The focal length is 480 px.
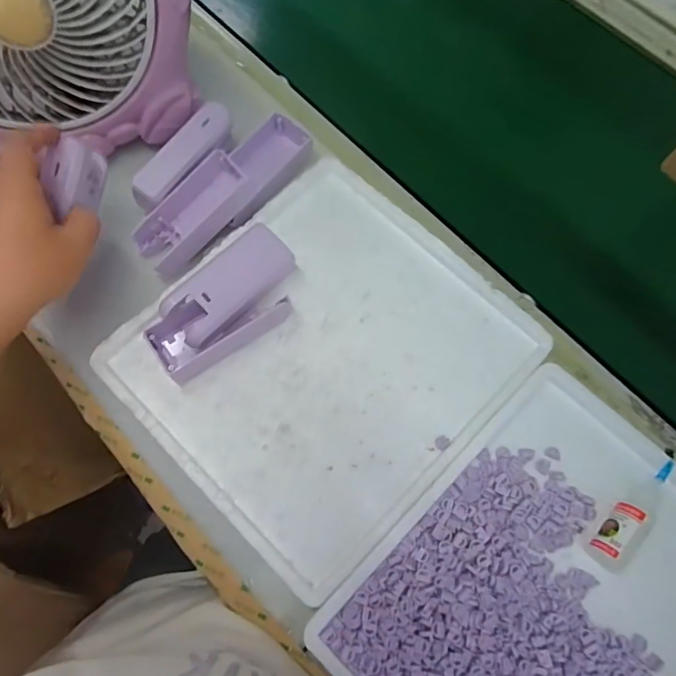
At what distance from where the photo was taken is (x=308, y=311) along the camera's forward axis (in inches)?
15.39

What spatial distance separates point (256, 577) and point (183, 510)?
74 mm

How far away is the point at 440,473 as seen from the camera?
34.9cm

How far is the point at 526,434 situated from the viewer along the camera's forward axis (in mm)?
366

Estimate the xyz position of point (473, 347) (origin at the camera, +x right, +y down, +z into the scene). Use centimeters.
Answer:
(10.7, 0.9, 38.5)

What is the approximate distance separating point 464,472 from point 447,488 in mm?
18

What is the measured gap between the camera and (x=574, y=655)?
311 millimetres

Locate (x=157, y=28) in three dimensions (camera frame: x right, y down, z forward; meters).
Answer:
(-0.140, -0.237, 0.376)

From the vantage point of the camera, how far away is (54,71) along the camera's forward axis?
37.0 centimetres

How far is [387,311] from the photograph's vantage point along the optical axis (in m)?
0.39

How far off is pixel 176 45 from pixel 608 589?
0.52m

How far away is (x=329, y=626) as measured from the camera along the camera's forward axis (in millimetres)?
310

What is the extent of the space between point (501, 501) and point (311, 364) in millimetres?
172

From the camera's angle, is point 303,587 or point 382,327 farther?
point 382,327

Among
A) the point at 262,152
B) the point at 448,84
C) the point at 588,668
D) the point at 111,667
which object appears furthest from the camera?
the point at 448,84

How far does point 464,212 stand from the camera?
0.57 meters

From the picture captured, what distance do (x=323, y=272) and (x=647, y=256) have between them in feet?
0.94

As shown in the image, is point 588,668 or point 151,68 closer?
point 588,668

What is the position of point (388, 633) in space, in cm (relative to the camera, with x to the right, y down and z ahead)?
(3.3, 19.7, 30.6)

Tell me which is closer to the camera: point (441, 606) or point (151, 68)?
point (441, 606)

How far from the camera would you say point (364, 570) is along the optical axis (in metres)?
0.32

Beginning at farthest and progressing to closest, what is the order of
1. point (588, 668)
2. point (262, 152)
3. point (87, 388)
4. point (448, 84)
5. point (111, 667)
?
point (448, 84), point (262, 152), point (87, 388), point (588, 668), point (111, 667)

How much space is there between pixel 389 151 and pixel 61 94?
1.177 ft
